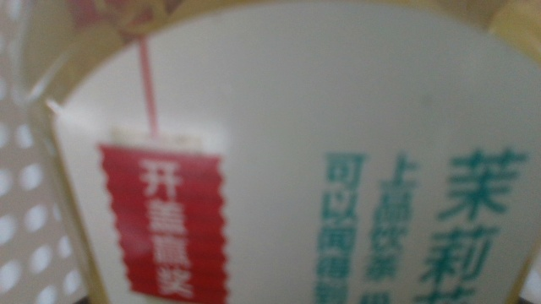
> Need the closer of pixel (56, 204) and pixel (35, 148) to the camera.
Pixel (35, 148).
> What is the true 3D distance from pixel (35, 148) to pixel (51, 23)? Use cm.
4.5 cm.
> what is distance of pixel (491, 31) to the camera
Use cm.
7.9 cm.
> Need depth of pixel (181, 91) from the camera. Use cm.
6.0 cm.
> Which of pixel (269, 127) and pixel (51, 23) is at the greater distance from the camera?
Pixel (51, 23).
